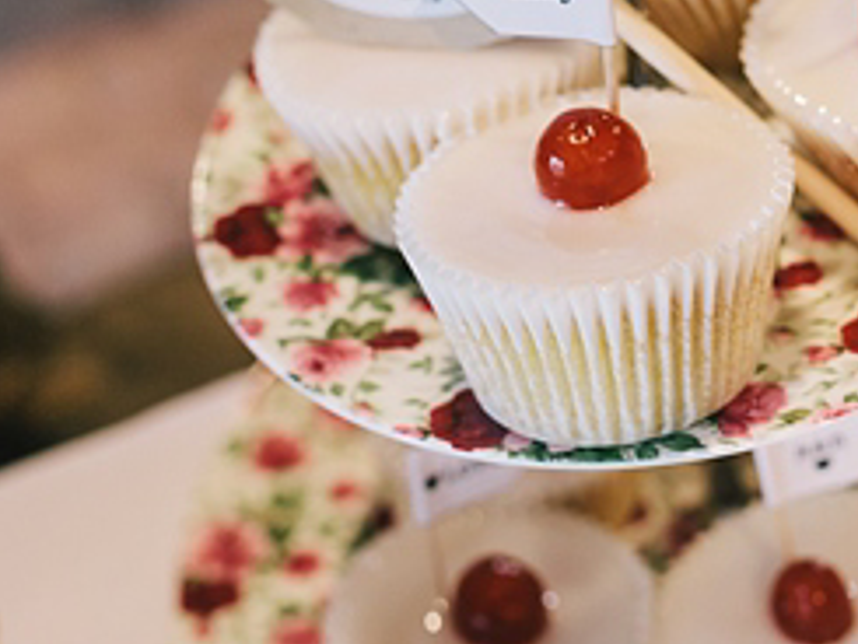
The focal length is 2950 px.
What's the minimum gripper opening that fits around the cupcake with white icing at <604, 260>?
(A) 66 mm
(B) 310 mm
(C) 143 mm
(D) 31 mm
A
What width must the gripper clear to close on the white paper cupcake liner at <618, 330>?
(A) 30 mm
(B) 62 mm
B
